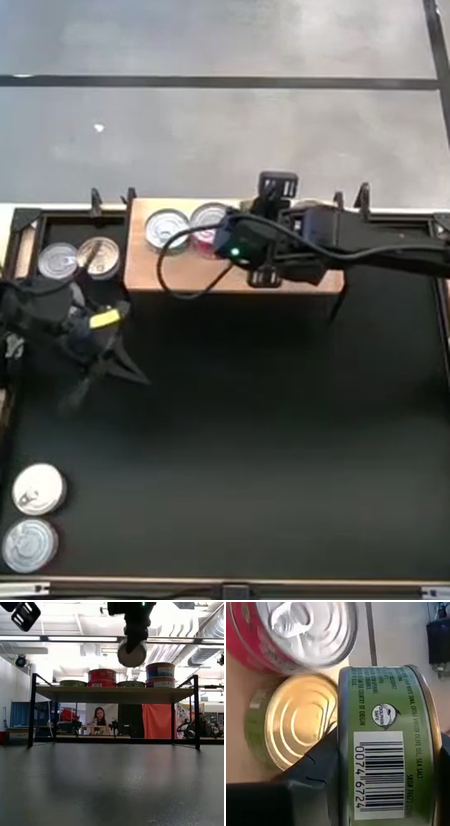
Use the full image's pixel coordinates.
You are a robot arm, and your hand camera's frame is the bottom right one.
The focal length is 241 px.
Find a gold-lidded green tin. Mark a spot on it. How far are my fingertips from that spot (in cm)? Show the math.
Where the fingertips would meet: pixel (385, 733), depth: about 10.9 cm
Gold-lidded green tin: pixel (296, 726), depth: about 18.7 cm
Ahead = object depth - fingertip depth = 18.7 - 10.9 = 7.8 cm
Right of the fingertips: about -6.2 cm
Down from the fingertips: about 0.8 cm
Straight-line distance = sqrt(ahead^2 + right^2 + down^2) = sqrt(7.8^2 + (-6.2)^2 + 0.8^2) = 10.0 cm
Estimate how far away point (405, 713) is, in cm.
8.2
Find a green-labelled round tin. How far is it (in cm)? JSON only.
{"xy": [389, 744], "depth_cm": 7.7}
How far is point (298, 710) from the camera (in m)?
0.190
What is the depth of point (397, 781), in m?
0.074
